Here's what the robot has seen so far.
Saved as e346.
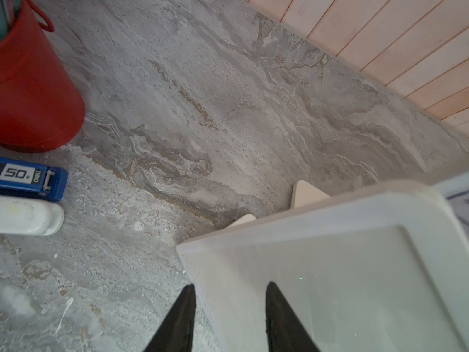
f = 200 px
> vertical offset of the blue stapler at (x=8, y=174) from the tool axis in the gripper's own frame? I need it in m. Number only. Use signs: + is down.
-0.018
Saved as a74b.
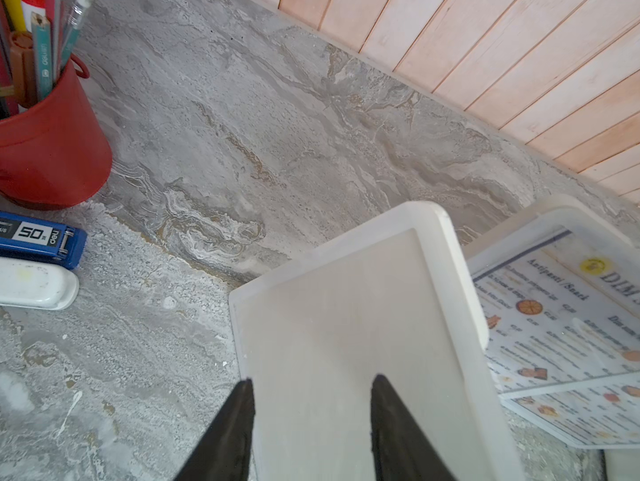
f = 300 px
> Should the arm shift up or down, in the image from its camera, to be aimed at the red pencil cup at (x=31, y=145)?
up
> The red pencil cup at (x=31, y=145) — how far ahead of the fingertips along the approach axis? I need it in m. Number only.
0.124
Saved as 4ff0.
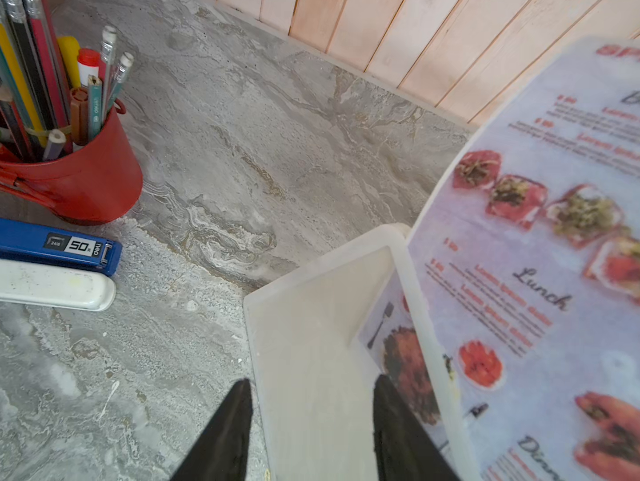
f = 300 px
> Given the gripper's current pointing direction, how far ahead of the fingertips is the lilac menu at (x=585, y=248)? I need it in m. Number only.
0.032
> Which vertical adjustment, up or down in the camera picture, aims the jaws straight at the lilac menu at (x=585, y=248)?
up
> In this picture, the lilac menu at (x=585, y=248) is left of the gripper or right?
right
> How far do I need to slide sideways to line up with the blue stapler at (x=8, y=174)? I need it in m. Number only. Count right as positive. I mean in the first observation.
-0.183
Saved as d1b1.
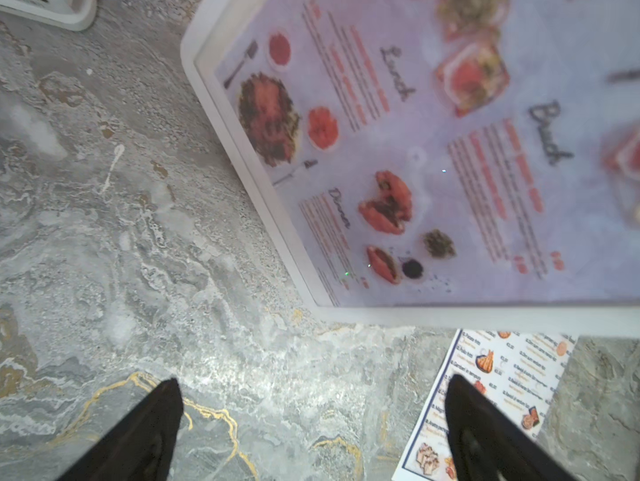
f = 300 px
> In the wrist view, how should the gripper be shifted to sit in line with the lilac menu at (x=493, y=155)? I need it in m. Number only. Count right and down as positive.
(0.054, -0.064)
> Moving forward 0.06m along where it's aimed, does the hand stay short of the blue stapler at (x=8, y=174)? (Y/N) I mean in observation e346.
Y
